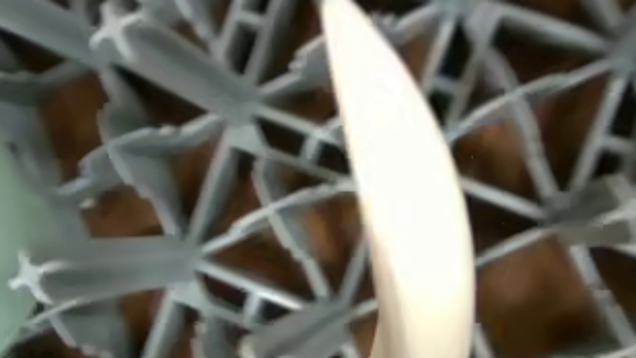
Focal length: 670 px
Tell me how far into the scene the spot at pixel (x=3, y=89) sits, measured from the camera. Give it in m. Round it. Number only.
0.23
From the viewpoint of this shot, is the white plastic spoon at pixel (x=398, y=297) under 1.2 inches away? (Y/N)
N
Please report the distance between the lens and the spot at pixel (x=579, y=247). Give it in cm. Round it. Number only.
19
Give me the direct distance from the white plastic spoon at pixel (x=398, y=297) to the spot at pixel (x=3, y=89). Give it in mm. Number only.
190
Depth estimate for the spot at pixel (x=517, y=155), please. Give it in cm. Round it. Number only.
20
